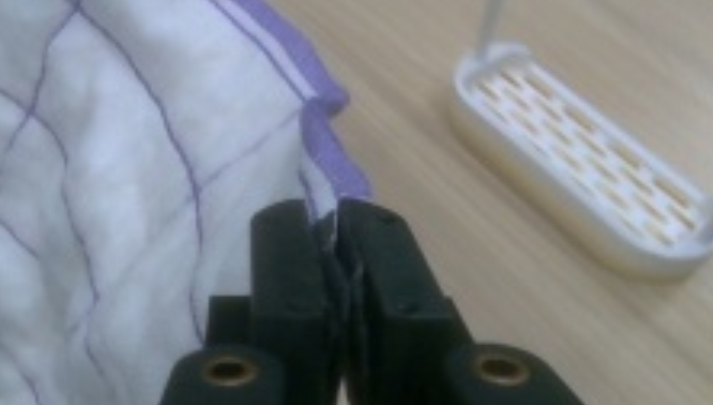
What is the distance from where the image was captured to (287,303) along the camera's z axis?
0.079 meters

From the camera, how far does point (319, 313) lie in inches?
3.04

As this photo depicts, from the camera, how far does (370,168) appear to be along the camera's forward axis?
40.1cm

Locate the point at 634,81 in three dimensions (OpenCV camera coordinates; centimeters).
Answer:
(16.9, -7.4, 46.0)

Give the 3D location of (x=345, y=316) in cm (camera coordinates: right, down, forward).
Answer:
(-0.2, 1.5, 9.0)

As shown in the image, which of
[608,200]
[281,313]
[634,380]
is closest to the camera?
[281,313]

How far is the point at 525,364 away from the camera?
0.239 feet

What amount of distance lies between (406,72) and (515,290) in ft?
0.522

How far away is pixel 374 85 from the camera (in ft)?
1.442

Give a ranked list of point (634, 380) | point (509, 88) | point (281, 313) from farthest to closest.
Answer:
point (509, 88) → point (634, 380) → point (281, 313)

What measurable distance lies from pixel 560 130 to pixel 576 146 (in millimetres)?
14

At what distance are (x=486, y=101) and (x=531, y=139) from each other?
35mm

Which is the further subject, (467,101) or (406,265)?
(467,101)

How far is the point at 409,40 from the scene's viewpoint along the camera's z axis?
1.527 feet

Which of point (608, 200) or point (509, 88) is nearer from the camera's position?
point (608, 200)

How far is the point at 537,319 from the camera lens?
0.355 metres

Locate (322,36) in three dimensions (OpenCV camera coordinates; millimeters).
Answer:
(-24, -108, 461)

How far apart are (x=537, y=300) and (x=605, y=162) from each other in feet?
0.307

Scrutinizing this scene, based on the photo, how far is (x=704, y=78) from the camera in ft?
1.531

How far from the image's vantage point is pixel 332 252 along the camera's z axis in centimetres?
9.9

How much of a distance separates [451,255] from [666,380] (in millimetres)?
112

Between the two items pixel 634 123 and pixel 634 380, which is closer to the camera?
pixel 634 380

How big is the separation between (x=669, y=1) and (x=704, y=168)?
0.148m
